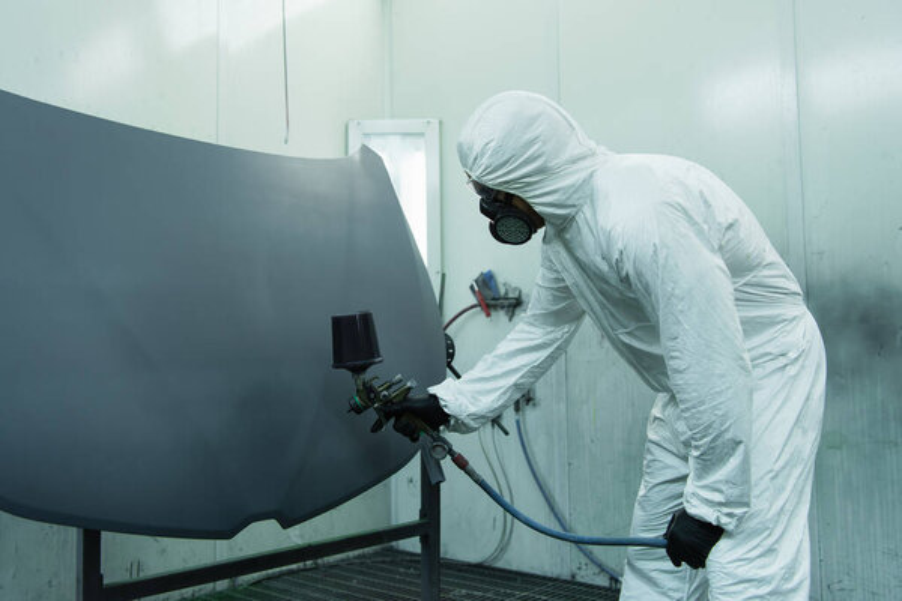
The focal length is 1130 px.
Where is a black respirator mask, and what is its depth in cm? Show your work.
Pixel: (504, 217)
Edges: (471, 181), (526, 241)
Span in the image = √((526 - 471)² + (241 - 181)²) = 81 px
Physical span ≈ 14.6 cm
Depth = focal length · physical span / span in the image = 1130 · 14.6 / 81 = 203.7 cm
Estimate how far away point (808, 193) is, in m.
2.515
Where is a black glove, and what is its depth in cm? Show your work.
Pixel: (418, 412)
Edges: (385, 416), (447, 413)
Span in the image = √((447 - 385)² + (416 - 413)²) = 62 px
Physical span ≈ 11.3 cm
Depth = focal length · physical span / span in the image = 1130 · 11.3 / 62 = 206.0 cm
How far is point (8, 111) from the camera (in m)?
1.857
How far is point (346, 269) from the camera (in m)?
2.203
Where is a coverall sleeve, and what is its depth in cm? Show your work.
Pixel: (699, 356)
Edges: (666, 206), (735, 525)
Span in the image = √((735 - 666)² + (525 - 206)²) = 326 px
Physical span ≈ 50.9 cm
Depth = focal length · physical span / span in the image = 1130 · 50.9 / 326 = 176.4 cm
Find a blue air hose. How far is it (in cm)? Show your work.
Pixel: (534, 523)
Edges: (429, 433), (663, 547)
Span in the image = √((663 - 429)² + (547 - 433)²) = 260 px
Physical span ≈ 45.0 cm
Depth = focal length · physical span / span in the image = 1130 · 45.0 / 260 = 195.6 cm
